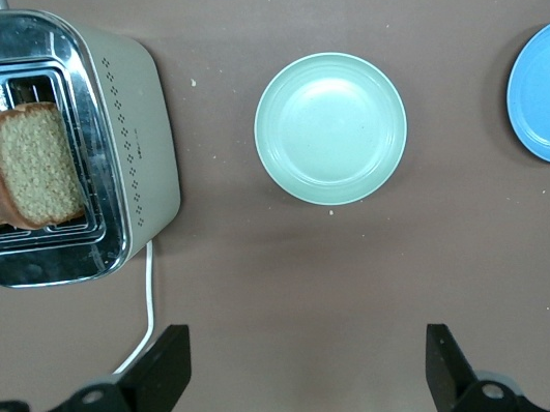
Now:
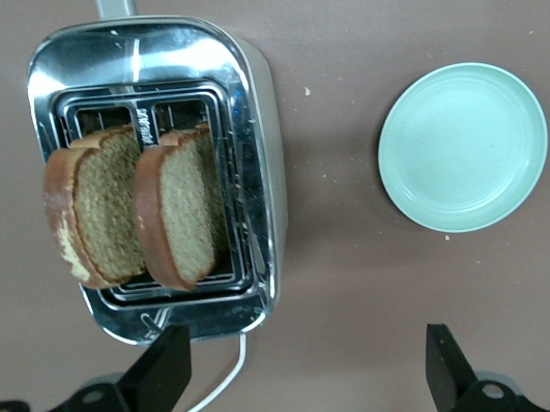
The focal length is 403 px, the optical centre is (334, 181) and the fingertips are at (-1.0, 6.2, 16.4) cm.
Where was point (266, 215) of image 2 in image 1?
[111, 171]
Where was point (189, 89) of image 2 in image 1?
[35, 67]
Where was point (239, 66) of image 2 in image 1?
[76, 48]
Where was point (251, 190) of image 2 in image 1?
[94, 150]
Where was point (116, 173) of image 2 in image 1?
out of view
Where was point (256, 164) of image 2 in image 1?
[96, 127]
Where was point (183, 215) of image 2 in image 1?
[29, 167]
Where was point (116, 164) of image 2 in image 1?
out of view
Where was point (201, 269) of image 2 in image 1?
[52, 215]
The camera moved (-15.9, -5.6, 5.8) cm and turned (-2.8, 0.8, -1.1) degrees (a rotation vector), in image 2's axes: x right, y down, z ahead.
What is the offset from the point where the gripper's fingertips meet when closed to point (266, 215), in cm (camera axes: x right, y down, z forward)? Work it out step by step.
In image 1: (111, 171)
Lens distortion: small
Without the rotation = (111, 171) rotated by (2.8, -0.8, 1.1) degrees = (103, 147)
Shift in x = 103 - 266 = -163 px
Pixels from centre = 103 - 334 = -231 px
Depth = (focal length * move right - pixels from centre * move ahead) / shift = (403 * (-15.9) - (-231) * 5.8) / (-163) = (-6407.7 - (-1339.8)) / (-163) = -5067.9 / (-163) = 31.1 cm
Right of the camera = (x - centre x) * depth / focal length = (266 - 334) * 31.1 / 403 = -5.2 cm
Down from the camera = (y - centre y) * depth / focal length = (215 - 181) * 31.1 / 403 = 2.6 cm
Offset = (right, down, depth) - fingertips = (-5.2, 2.6, 31.1) - (-1.0, 6.2, 16.4) = (-4.2, -3.6, 14.7) cm
Would the fingertips close on that exact spot? no
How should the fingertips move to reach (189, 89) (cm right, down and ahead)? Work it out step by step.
In image 1: (35, 67)
Lens distortion: small
Without the rotation = (35, 67) rotated by (2.8, -0.8, 1.1) degrees = (24, 38)
Shift in x = 24 - 189 = -165 px
Pixels from centre = 24 - 334 = -310 px
Depth = (focal length * move right - pixels from centre * move ahead) / shift = (403 * (-15.9) - (-310) * 5.8) / (-165) = (-6407.7 - (-1798)) / (-165) = -4609.7 / (-165) = 27.9 cm
Right of the camera ~ -10.2 cm
Down from the camera ~ -6.4 cm
Offset = (right, down, depth) - fingertips = (-10.2, -6.4, 27.9) - (-1.0, 6.2, 16.4) = (-9.2, -12.6, 11.5) cm
Would the fingertips close on that exact spot? no
